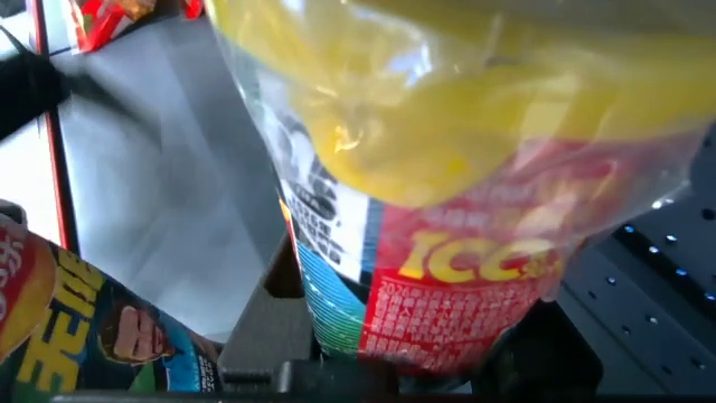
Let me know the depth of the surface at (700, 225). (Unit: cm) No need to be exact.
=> 17cm
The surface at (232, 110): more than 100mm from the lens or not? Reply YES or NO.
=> YES
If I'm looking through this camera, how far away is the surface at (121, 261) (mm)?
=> 277mm
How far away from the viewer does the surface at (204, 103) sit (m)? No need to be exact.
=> 0.37m
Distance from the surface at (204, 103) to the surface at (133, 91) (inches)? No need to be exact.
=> 3in
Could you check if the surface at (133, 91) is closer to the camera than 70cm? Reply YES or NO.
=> YES
